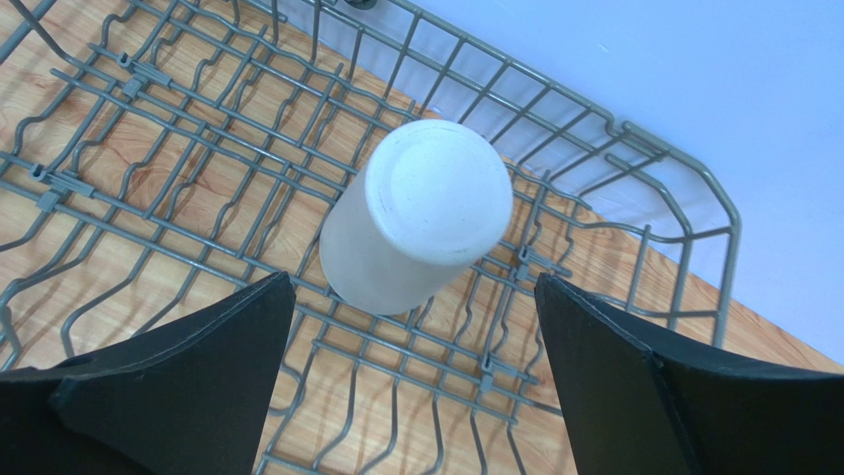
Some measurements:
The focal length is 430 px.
Q: How distant is the dish rack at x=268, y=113 from the gripper fingertips?
a) 0.331 m
b) 0.206 m
A: b
